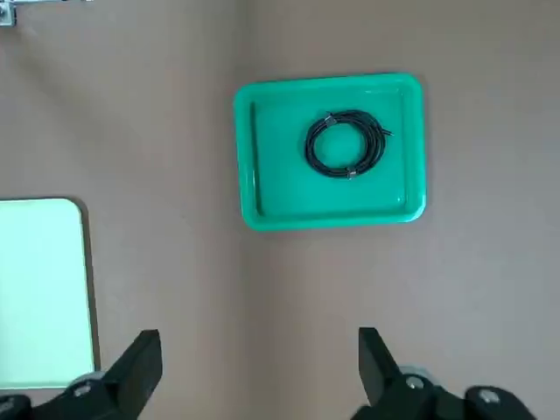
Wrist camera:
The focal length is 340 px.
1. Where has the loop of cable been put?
In the green tray.
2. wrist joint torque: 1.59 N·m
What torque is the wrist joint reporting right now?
1.59 N·m
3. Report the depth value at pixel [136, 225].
The depth is 25.7 inches.
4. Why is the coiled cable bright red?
It isn't red; it's black.
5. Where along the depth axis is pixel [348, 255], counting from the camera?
25.4 inches, roughly.
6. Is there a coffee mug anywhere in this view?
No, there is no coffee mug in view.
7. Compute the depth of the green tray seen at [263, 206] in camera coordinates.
Depth: 25.3 inches.
